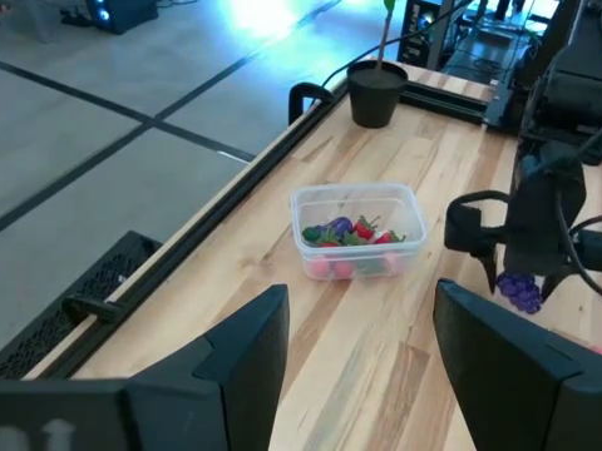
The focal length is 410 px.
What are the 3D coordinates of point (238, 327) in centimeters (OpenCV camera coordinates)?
(-1.2, 2.0, 7.8)

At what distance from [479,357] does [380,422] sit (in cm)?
41.1

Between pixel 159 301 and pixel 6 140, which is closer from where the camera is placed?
pixel 159 301

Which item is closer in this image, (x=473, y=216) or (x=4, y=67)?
(x=473, y=216)

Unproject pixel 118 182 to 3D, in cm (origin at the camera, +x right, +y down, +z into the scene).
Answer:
(-87.0, -20.7, 198.3)

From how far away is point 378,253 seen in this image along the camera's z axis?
513mm

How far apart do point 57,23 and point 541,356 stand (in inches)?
165.94

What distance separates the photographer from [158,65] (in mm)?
2892

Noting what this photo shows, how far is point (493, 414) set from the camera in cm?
7.3

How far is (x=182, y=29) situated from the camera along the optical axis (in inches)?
132.72

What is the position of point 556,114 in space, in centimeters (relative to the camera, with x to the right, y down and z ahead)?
(25.9, -11.3, 39.7)

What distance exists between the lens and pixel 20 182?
197.3 cm

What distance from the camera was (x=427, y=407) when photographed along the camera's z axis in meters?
0.449

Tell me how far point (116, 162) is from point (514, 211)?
81.47 inches

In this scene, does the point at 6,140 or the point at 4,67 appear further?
the point at 4,67

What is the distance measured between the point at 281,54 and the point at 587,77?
2.947 metres

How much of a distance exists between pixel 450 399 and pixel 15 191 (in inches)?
83.66

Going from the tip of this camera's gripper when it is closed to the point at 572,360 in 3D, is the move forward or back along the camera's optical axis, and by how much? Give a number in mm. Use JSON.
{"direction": "back", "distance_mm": 48}

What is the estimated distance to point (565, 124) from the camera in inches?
15.76

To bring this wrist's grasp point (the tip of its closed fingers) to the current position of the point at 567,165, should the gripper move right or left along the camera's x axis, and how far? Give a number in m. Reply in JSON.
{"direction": "right", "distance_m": 0.228}

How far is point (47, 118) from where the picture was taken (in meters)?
2.379

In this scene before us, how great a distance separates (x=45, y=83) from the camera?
2668 mm

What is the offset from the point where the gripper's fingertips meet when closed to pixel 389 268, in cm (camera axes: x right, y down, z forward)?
(10.6, 3.9, 44.5)

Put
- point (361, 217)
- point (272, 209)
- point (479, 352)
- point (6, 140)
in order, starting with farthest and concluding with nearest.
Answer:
point (6, 140) > point (272, 209) > point (361, 217) > point (479, 352)

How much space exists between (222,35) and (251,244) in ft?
10.301

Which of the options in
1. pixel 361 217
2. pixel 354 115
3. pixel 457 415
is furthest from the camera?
pixel 354 115

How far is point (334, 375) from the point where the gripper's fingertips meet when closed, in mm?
399
